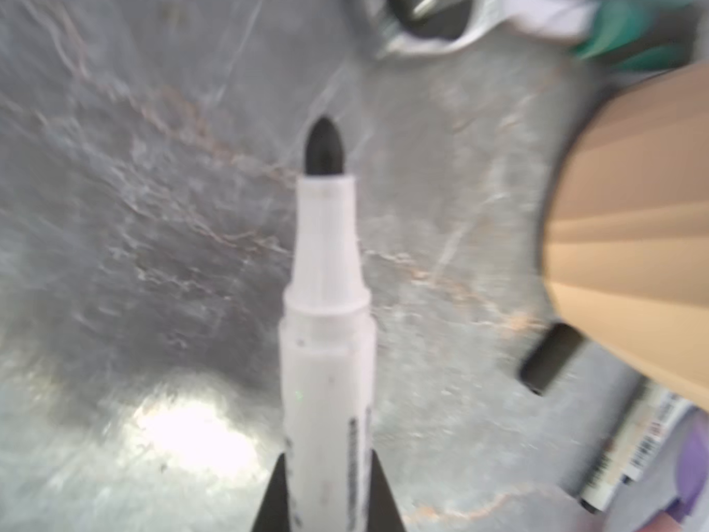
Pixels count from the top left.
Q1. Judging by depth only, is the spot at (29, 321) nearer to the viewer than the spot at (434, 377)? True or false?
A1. true

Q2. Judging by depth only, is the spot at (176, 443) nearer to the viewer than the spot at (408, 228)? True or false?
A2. true

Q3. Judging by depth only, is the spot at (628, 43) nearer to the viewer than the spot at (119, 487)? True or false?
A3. false

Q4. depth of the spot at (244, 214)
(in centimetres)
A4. 9.2

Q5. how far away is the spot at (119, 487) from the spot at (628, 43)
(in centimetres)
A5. 21.0

